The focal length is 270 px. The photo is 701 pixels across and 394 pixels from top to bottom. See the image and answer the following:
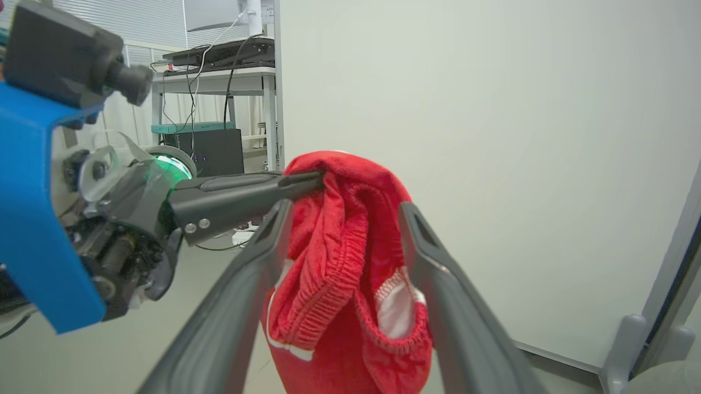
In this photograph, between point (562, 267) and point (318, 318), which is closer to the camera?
point (318, 318)

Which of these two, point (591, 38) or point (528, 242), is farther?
point (528, 242)

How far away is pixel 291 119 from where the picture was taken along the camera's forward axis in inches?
34.06

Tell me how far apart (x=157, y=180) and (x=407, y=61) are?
2.116ft

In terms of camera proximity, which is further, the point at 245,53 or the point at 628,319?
the point at 245,53

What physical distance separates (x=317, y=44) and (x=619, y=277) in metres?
0.922

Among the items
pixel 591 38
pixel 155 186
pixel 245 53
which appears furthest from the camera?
pixel 245 53

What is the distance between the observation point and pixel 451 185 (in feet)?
2.204

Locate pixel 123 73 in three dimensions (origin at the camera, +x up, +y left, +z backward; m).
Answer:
(0.051, 0.093, -0.107)

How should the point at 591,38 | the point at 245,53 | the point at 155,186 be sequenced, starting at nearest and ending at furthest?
the point at 155,186, the point at 591,38, the point at 245,53

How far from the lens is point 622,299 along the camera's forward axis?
551 millimetres

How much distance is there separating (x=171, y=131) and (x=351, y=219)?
5.492 feet

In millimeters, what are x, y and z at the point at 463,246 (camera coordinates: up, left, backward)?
(-133, -301, -695)

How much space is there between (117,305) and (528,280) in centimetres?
77.0

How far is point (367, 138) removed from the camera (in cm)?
75.3

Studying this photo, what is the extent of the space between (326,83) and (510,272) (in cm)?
70.0

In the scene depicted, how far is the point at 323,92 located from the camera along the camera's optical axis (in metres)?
0.781

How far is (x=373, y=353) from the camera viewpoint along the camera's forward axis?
5.65 inches

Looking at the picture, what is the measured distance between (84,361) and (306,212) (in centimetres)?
94.2

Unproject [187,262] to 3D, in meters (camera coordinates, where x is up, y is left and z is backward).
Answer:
(-0.286, 0.676, -1.126)

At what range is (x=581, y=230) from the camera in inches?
22.02

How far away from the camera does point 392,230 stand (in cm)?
14.7

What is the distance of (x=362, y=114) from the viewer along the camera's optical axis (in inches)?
29.16
